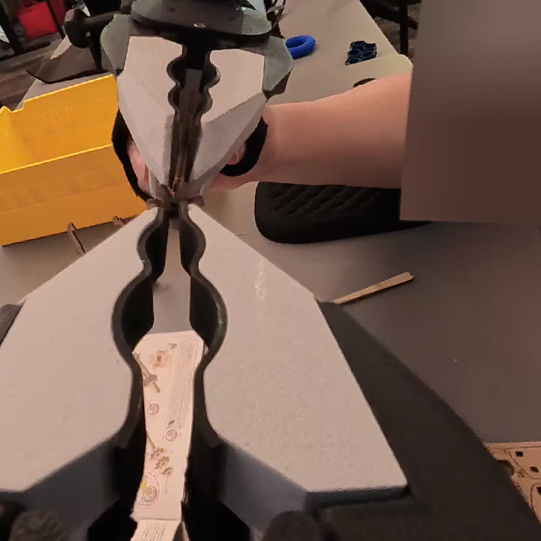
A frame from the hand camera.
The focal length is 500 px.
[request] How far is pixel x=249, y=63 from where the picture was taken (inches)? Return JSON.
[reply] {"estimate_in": 9}
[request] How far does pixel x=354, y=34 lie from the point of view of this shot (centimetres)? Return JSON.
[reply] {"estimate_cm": 89}
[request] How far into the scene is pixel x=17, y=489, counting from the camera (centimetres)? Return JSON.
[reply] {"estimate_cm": 6}
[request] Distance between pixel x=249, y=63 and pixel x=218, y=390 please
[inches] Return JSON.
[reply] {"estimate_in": 7}
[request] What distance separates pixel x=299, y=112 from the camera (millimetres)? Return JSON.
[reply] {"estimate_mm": 372}
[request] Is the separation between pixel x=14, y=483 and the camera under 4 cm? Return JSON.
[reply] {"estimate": false}
